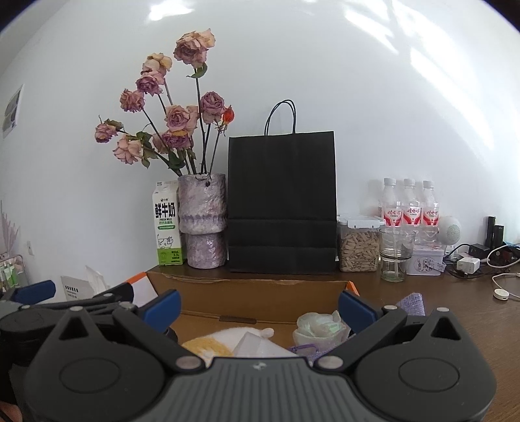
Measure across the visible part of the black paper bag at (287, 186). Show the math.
True size: about 24.7 cm
Edges: (228, 186), (335, 186)
Size in the image = 335 - 228 = 107 px
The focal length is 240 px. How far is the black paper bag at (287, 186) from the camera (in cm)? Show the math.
Distance from the camera = focal length * true size / size in the image = 240 * 24.7 / 107 = 55.4 cm
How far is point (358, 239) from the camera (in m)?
0.524
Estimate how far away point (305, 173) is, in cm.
52.1
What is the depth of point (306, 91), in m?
0.577
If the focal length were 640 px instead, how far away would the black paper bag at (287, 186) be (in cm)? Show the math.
Distance from the camera = focal length * true size / size in the image = 640 * 24.7 / 107 = 147.7 cm
